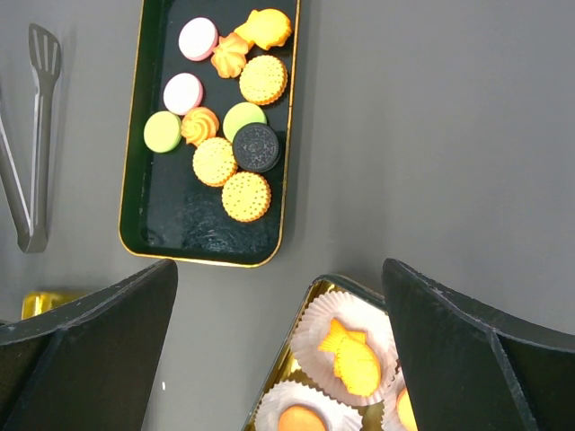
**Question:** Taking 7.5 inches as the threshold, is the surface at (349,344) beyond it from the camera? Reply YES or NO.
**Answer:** YES

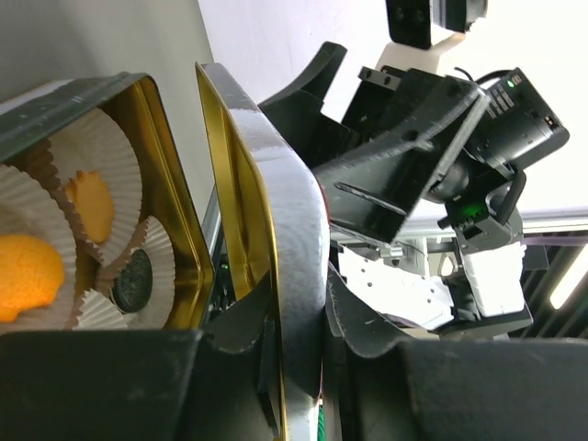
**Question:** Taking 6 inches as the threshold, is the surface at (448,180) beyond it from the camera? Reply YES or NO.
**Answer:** YES

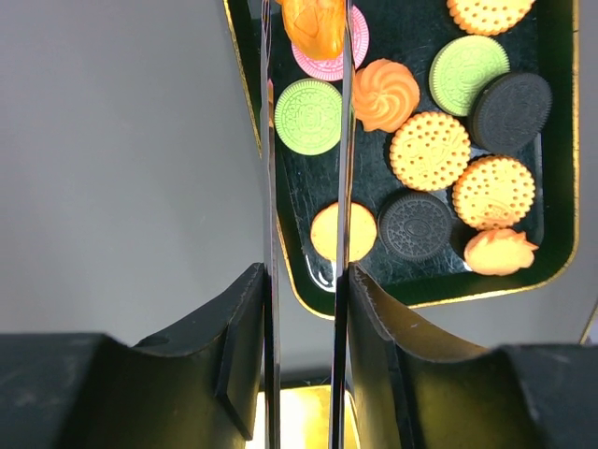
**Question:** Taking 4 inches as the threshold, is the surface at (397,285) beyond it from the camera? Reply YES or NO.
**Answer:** YES

